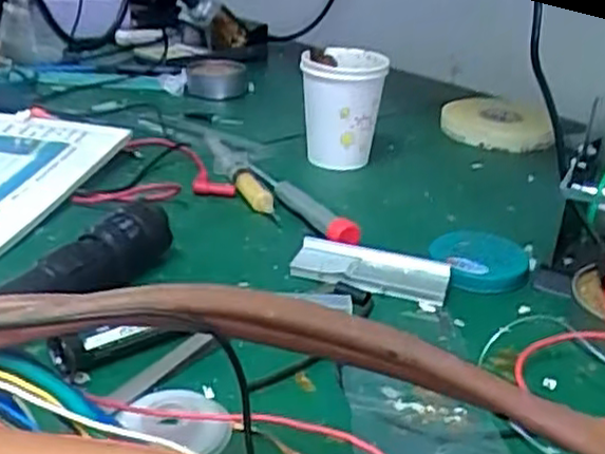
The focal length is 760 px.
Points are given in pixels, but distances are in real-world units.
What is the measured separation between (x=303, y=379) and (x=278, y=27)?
2.745ft

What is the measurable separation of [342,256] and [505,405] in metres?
0.214

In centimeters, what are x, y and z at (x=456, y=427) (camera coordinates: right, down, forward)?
(7.2, 9.4, 35.4)

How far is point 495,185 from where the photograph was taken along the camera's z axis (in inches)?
25.60

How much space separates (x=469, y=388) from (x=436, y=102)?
1.911ft

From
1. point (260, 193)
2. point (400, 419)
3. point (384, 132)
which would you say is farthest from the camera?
point (384, 132)

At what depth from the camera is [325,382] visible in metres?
0.387

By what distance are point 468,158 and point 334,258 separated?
27.1 centimetres

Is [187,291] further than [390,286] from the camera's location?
No

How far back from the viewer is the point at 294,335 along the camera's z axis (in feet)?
0.895

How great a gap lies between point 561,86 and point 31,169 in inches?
16.75

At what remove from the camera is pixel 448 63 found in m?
1.048

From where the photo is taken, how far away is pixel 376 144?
701 millimetres

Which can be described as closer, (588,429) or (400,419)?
(588,429)

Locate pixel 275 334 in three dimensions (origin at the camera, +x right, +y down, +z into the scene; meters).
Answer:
(-0.010, 0.039, 0.274)

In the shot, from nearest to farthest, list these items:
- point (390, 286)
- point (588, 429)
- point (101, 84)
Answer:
point (588, 429)
point (390, 286)
point (101, 84)

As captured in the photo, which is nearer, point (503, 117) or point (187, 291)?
point (187, 291)

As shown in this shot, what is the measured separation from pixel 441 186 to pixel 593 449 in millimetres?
385

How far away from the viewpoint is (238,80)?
854 millimetres

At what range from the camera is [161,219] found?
481 millimetres

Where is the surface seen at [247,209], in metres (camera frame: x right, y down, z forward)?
(-0.040, -0.013, 0.561)

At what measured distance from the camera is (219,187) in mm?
594

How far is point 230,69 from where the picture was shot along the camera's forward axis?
84.1 cm
